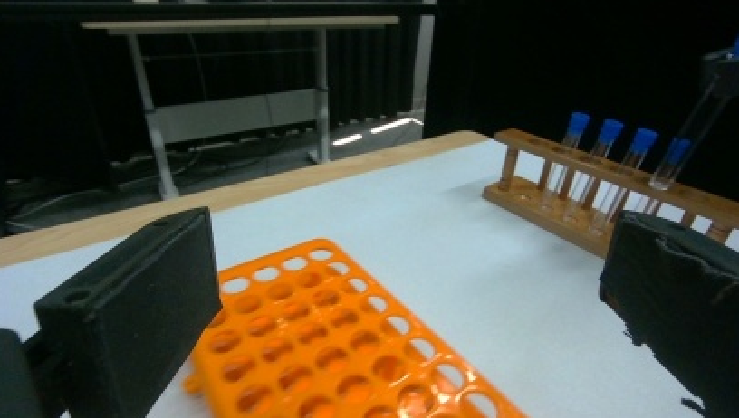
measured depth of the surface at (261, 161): 2083 millimetres.
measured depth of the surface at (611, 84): 1025 millimetres.
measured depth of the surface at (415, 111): 2937 millimetres.
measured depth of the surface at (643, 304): 76 millimetres.
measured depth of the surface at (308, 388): 203 millimetres.
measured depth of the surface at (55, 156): 1518 millimetres.
